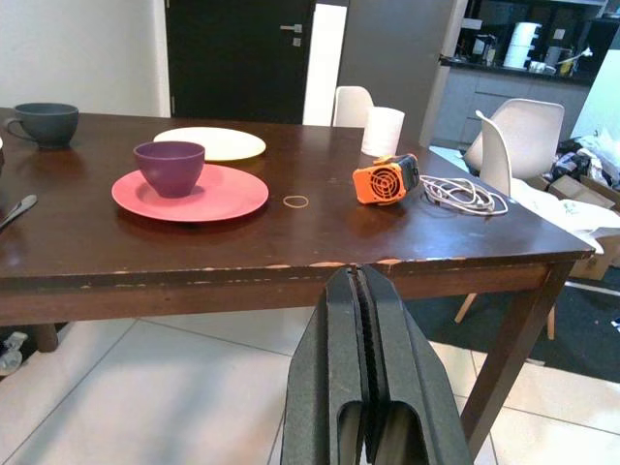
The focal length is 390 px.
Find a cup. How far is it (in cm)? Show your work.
Position in the image: (384, 123)
Opposite edges: (364, 128), (399, 136)
Size in the image = sqrt((399 - 364)**2 + (136 - 128)**2) = 36 px
Physical size ~ 7.9 cm
Distance from the camera = focal length * physical size / size in the image = 390 * 7.9 / 36 = 85.6 cm
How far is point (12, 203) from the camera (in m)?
0.497
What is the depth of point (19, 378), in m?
1.038
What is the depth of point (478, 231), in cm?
58.0
